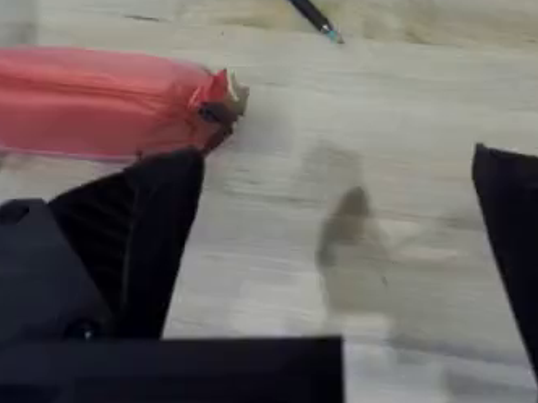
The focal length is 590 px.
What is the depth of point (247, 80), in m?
0.468
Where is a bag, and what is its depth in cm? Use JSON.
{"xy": [41, 101], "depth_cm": 39.4}
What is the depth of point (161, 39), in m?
0.483
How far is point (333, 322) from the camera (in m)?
0.426
